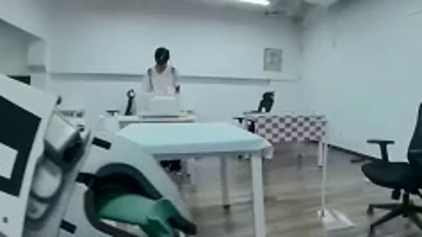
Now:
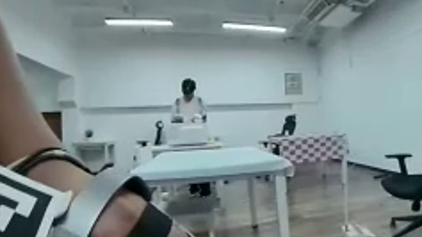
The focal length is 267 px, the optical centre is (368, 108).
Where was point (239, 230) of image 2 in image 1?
[209, 210]
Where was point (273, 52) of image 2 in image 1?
[254, 25]
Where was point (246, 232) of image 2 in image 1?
[217, 212]
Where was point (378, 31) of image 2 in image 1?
[366, 12]
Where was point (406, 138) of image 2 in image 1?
[388, 124]
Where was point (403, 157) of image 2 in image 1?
[385, 143]
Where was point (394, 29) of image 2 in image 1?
[382, 11]
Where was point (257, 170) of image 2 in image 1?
[233, 149]
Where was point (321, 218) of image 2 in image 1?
[295, 200]
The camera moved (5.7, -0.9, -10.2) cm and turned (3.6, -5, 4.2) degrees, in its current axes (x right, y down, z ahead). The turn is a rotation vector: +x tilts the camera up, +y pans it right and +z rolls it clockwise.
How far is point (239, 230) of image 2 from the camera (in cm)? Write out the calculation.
Same point in image 1: (209, 210)
Lens distortion: too large to triangulate
Estimated depth ≈ 221.7 cm
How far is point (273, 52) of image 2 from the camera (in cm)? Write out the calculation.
Same point in image 1: (254, 25)
Lens distortion: too large to triangulate
Estimated depth ≈ 585.5 cm
